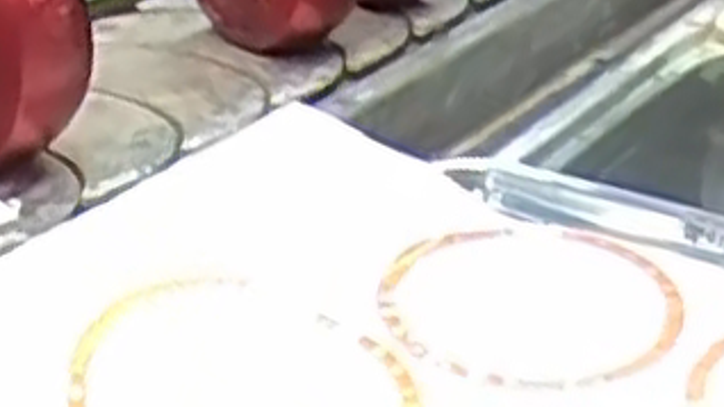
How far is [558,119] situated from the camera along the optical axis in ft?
2.960

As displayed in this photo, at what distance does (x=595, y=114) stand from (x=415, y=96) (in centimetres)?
11.2

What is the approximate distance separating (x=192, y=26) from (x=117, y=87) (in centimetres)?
9.4

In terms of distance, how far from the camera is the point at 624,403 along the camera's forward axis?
0.587 metres

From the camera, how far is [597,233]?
2.322ft

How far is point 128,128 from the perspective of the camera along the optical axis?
2.613 ft

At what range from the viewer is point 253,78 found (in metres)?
0.863

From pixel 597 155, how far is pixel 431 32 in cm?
14.2

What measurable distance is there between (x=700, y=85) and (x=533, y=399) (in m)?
0.463

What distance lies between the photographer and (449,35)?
0.950 m

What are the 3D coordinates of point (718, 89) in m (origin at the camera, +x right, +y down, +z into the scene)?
(0.245, -0.078, 0.990)

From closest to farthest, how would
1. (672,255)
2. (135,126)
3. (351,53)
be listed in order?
(672,255), (135,126), (351,53)

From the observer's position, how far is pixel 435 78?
90.2cm

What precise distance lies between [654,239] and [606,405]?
5.11 inches

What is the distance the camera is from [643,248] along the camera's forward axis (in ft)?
2.274

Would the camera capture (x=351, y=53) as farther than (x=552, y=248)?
Yes

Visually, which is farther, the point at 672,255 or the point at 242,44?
the point at 242,44

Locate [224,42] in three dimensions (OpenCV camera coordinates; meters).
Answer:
(-0.088, -0.104, 0.919)

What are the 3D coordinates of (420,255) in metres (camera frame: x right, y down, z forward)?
(0.027, 0.025, 0.683)

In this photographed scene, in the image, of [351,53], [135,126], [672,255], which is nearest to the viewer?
[672,255]

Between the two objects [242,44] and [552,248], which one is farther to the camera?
[242,44]

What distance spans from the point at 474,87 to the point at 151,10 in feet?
0.752

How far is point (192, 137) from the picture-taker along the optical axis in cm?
79.6
